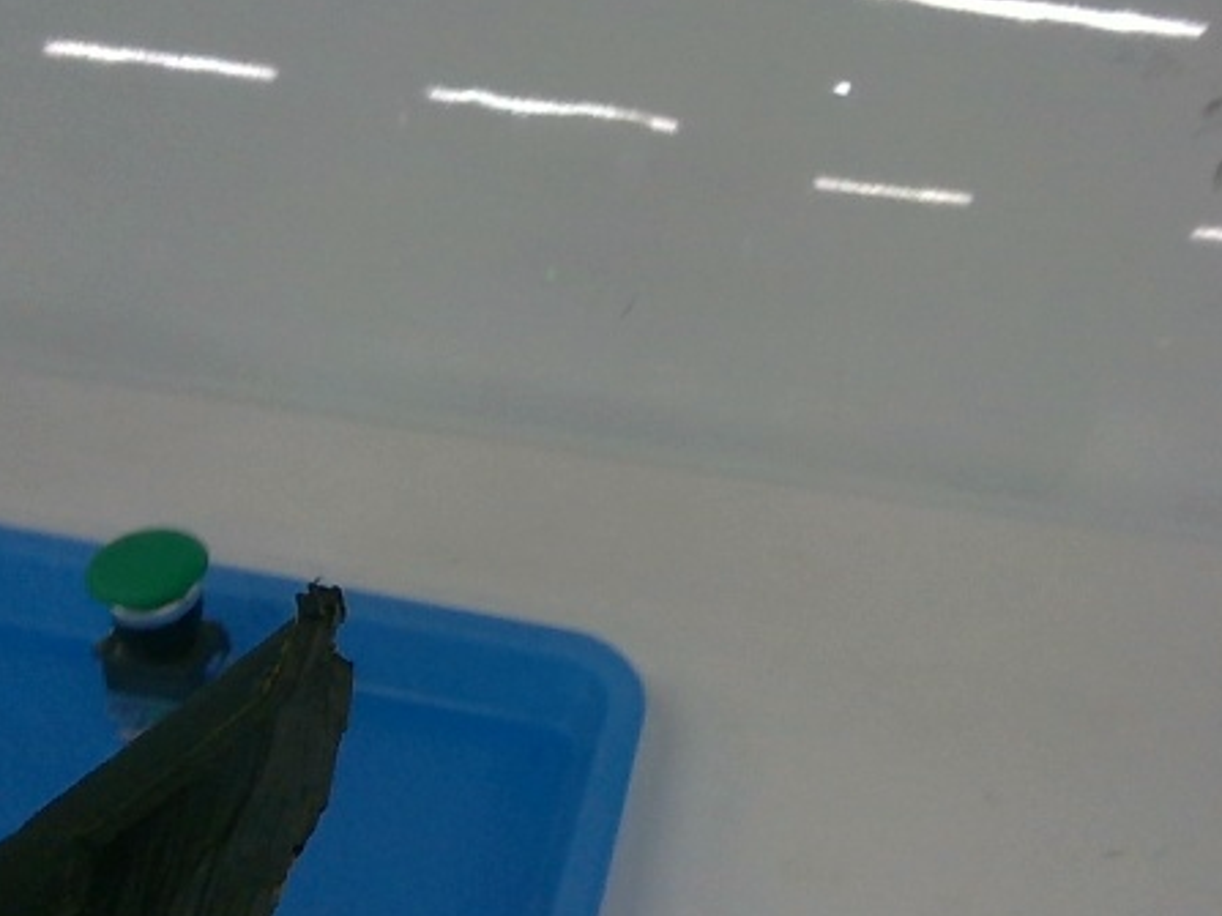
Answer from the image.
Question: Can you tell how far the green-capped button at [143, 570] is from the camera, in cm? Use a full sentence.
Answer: In camera coordinates, the green-capped button at [143, 570] has a depth of 36.3cm.

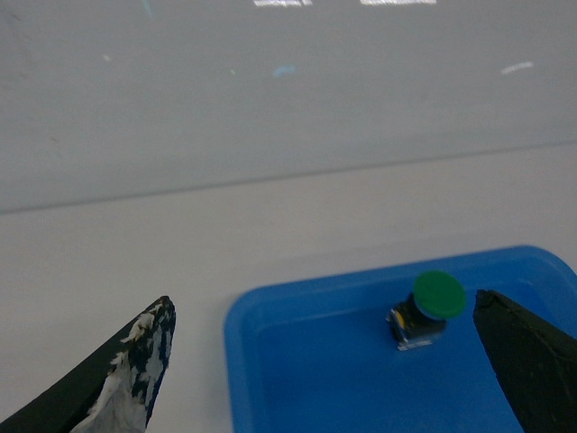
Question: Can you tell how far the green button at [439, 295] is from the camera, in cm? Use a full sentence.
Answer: In camera coordinates, the green button at [439, 295] has a depth of 25.6cm.

